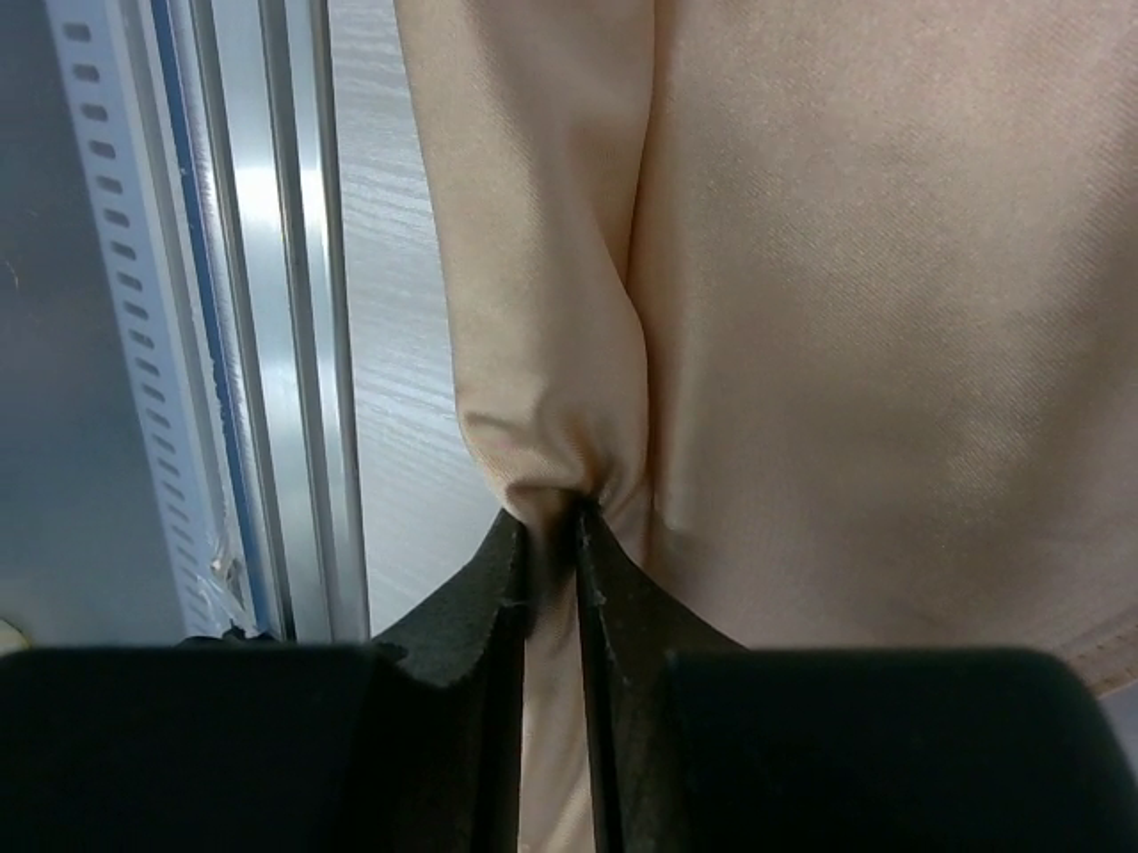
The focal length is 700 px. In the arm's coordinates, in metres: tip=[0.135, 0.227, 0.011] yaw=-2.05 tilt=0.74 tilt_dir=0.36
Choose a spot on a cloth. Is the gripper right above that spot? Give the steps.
Cloth: pixel (792, 258)
Spot straight below the gripper: (570, 514)
Error right in the picture ~ 0.042 m
Error up in the picture ~ 0.059 m
Picture right, in the arm's axes = (cos(yaw), sin(yaw)) = (cos(-2.05), sin(-2.05)) = (-0.461, -0.887)
Picture up, in the arm's axes = (-sin(yaw), cos(yaw)) = (0.887, -0.461)
Move = error right * picture right + error up * picture up = 0.042 * (-0.461, -0.887) + 0.059 * (0.887, -0.461) = (0.033, -0.064) m
Goal = tip + move = (0.135, 0.227) + (0.033, -0.064) = (0.168, 0.163) m
Distance to move = sqrt(0.033**2 + (-0.064)**2) = 0.072 m
Lined up (within 0.02 m)? 0.072 >= 0.02, so no
